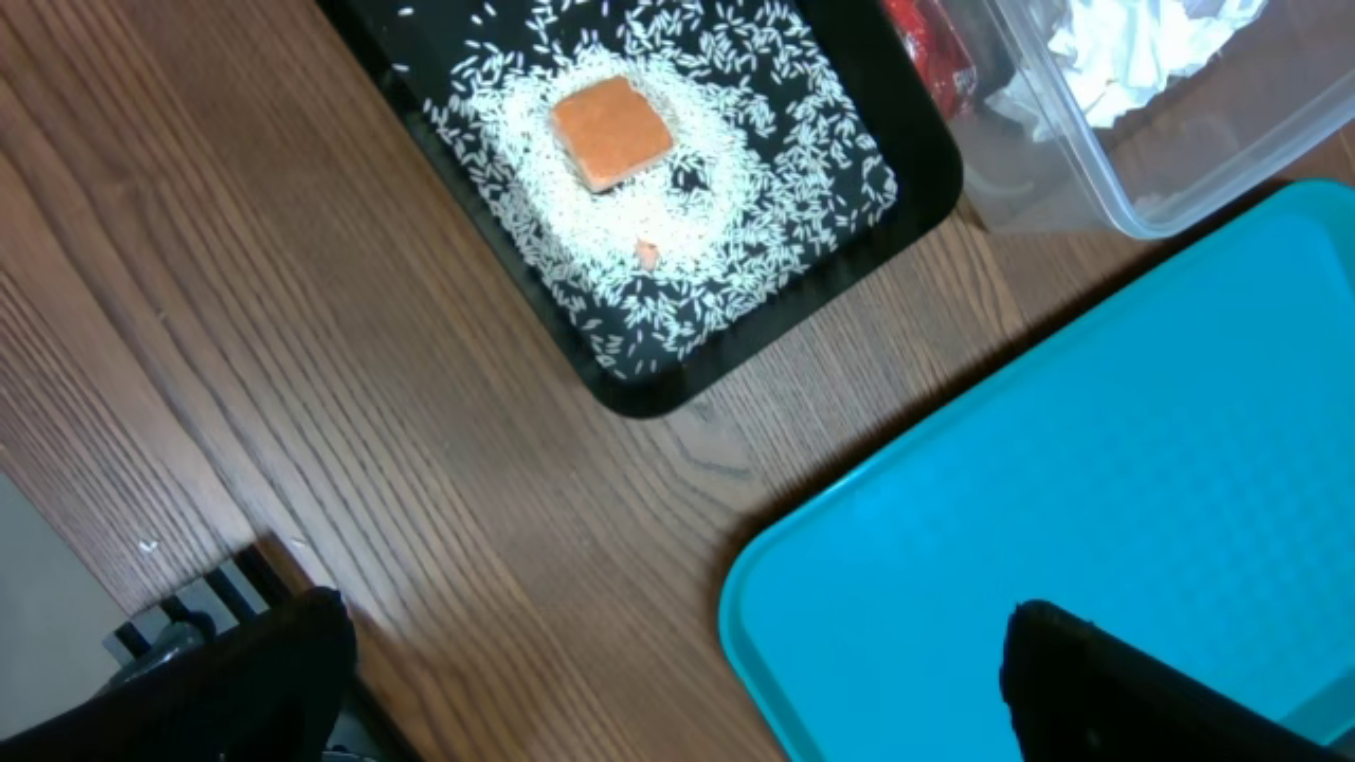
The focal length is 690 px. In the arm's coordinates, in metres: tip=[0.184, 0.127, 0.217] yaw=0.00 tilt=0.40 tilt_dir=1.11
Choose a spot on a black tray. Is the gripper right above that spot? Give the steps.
Black tray: pixel (392, 39)
Spot straight below the gripper: (585, 409)
Offset right in the picture ≈ -0.080 m
Offset up in the picture ≈ 0.157 m
Picture right, in the arm's axes = (cos(yaw), sin(yaw)) = (cos(0.00), sin(0.00)) = (1.000, 0.000)
Picture up, in the arm's axes = (-sin(yaw), cos(yaw)) = (0.000, 1.000)
Move = offset right · picture right + offset up · picture up = -0.080 · (1.000, 0.000) + 0.157 · (0.000, 1.000) = (-0.080, 0.157) m
Goal = tip + move = (0.184, 0.127) + (-0.080, 0.157) = (0.104, 0.284) m
Distance to move = √((-0.080)² + 0.157²) = 0.176 m
Lined up (within 0.02 m)? 0.176 ≥ 0.02, so no
